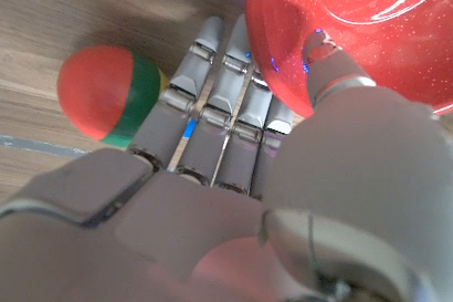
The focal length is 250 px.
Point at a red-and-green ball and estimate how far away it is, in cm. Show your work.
Location: (108, 91)
Edge pixels: (79, 128), (130, 52)
Size in pixels = sqrt((130 - 79)^2 + (128 - 52)^2) = 92 px
Actual size ≈ 4.9 cm
Depth = focal length * actual size / size in pixels = 250 * 4.9 / 92 = 13.3 cm
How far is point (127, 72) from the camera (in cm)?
13.6
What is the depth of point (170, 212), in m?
0.063
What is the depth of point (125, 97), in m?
0.133
